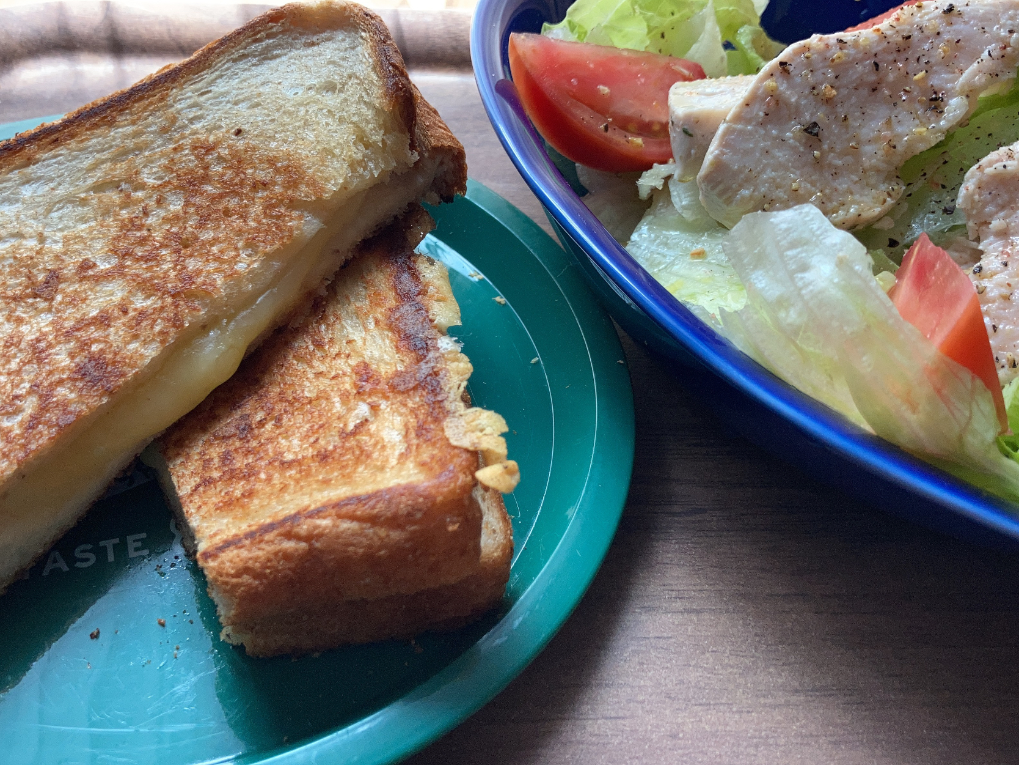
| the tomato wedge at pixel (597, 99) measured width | 1.2 inches |
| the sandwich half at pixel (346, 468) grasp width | 2.8 inches |
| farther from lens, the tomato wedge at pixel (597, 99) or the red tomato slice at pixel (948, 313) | the tomato wedge |
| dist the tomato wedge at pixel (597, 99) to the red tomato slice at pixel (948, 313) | 4.1 inches |
